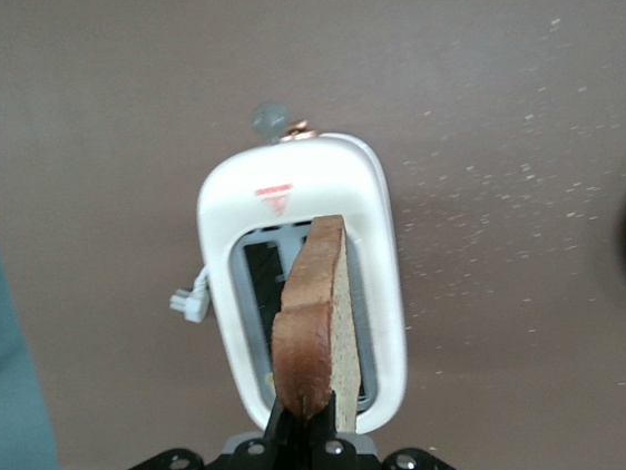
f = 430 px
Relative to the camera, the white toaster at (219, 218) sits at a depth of 11 inches.
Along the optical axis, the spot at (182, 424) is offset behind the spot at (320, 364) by 15 inches.
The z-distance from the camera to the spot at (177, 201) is 18 inches.
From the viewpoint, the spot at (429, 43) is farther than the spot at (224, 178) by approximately 4 inches.
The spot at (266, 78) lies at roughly 17 inches from the camera.
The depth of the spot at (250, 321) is 12 inches.
